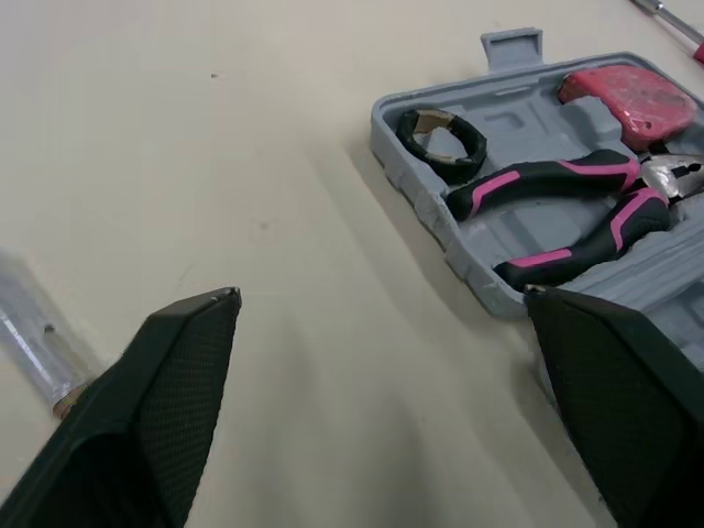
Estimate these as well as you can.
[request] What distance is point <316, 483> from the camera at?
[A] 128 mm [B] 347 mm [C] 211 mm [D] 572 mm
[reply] [A]
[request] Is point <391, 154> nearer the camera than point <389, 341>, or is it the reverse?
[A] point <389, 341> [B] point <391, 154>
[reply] [A]
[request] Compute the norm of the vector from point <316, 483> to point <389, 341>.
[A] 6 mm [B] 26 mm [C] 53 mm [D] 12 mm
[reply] [C]
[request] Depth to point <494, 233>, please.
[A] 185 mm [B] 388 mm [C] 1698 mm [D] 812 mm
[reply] [A]
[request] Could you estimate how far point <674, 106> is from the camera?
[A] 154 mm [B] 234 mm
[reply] [B]
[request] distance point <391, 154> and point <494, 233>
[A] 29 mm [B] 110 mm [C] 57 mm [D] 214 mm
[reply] [C]
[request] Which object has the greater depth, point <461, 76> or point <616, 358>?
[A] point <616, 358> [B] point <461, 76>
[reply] [B]
